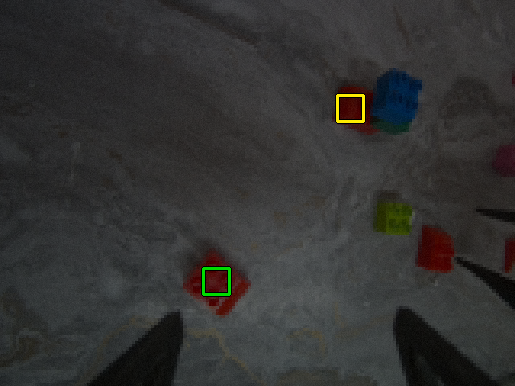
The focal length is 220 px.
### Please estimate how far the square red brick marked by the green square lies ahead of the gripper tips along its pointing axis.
6.2 cm

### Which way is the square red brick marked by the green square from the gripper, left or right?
Left

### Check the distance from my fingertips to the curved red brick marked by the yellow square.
18.0 cm

